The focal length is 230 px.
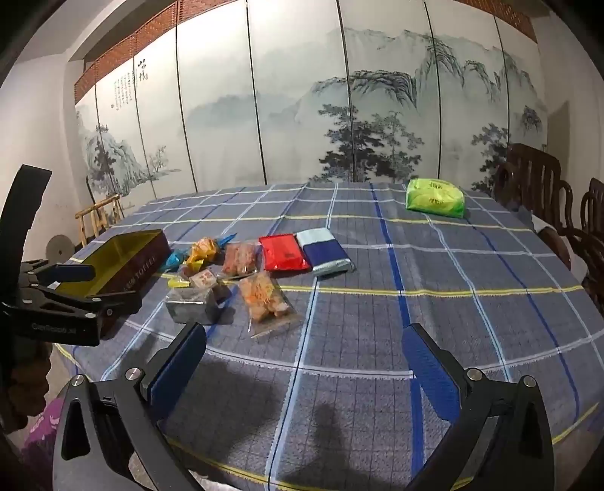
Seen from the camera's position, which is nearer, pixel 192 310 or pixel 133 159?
pixel 192 310

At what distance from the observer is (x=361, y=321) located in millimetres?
229

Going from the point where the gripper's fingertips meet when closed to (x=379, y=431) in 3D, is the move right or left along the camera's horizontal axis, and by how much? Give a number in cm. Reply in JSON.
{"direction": "right", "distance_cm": 5.6}

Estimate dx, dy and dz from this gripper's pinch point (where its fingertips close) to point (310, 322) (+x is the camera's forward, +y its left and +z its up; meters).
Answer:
(0.107, -0.007, -0.034)

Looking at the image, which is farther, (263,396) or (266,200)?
(266,200)

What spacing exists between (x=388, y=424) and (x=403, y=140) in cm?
122.1

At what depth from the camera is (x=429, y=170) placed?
3.531 ft

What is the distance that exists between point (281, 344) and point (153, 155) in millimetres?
1740

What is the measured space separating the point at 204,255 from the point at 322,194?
371 millimetres

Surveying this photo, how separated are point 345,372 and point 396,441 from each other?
7.8 cm

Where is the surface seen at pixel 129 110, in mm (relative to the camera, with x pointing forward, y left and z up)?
(1124, 1320, 1100)

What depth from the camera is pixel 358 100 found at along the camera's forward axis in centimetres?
92.9

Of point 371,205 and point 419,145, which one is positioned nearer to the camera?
point 371,205

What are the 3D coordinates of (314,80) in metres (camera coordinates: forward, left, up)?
(0.911, -0.053, 0.869)

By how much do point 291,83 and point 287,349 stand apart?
47.68 inches

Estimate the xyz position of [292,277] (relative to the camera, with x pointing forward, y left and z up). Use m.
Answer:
(0.306, 0.015, -0.029)

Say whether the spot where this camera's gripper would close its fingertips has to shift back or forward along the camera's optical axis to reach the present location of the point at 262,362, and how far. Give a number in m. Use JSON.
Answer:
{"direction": "forward", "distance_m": 0.068}

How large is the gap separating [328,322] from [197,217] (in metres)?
0.467

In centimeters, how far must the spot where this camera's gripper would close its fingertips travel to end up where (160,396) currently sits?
8.8

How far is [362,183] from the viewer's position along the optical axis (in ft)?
2.223

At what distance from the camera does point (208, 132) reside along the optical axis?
1155 mm

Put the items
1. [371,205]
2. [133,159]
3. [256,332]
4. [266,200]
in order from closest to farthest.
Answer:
[256,332]
[371,205]
[266,200]
[133,159]

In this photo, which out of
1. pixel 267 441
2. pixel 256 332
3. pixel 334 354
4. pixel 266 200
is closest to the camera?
pixel 267 441

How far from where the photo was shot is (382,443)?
0.121 meters

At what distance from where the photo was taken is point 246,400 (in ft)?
0.535

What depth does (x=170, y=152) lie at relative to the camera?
4.173ft

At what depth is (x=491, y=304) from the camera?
21.3 cm
